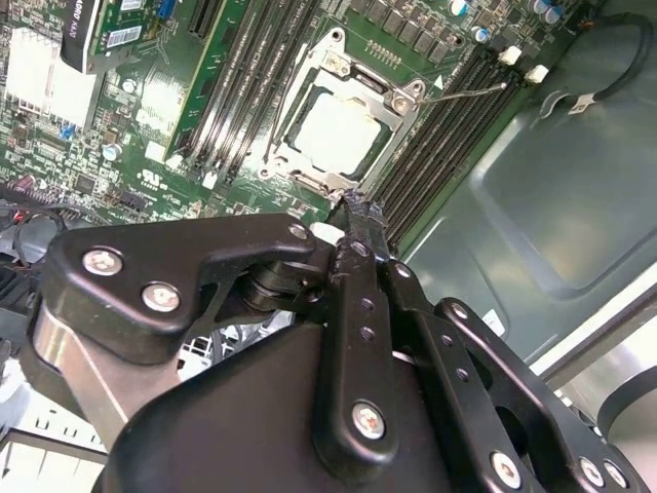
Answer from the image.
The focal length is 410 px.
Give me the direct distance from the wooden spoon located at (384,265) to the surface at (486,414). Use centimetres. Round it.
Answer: not visible
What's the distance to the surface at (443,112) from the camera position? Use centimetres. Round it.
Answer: 25 cm
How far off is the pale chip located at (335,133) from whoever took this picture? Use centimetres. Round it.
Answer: 25 cm
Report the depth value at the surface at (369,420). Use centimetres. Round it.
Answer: 6 cm
